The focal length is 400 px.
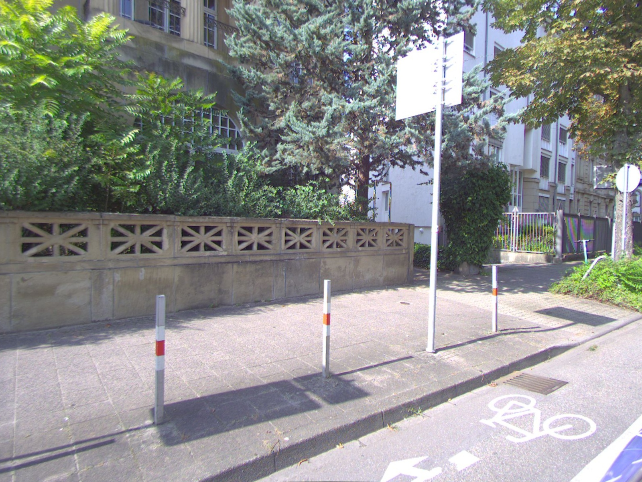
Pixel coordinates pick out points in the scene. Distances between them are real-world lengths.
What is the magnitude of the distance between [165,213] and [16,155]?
1.79 meters

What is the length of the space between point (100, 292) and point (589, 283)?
31.2 ft

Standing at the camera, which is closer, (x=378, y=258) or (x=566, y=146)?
(x=378, y=258)

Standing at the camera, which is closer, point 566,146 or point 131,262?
point 131,262

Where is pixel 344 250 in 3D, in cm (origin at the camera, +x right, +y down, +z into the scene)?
(48, 18, 805)

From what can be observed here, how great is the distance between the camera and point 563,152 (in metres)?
31.7

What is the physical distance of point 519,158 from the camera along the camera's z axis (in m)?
26.1

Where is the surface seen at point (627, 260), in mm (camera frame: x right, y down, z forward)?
(6671, 405, 8537)

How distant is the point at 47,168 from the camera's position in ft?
15.5

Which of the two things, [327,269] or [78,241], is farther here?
[327,269]

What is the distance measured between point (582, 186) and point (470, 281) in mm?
32413

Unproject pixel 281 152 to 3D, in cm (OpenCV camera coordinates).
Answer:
(-83, -182, 851)

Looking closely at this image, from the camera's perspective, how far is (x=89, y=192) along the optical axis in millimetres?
5751

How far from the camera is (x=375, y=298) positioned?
24.1ft

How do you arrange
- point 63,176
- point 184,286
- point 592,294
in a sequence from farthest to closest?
point 592,294 > point 184,286 > point 63,176

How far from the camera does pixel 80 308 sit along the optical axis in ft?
16.7

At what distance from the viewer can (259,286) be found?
6.78m

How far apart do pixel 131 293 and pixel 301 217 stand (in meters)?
3.73

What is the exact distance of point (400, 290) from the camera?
8414 millimetres

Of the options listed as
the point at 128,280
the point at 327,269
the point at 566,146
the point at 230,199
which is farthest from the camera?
the point at 566,146

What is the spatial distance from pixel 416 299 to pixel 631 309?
429 centimetres

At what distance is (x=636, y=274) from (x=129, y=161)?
985 cm

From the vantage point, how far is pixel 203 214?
21.5 ft
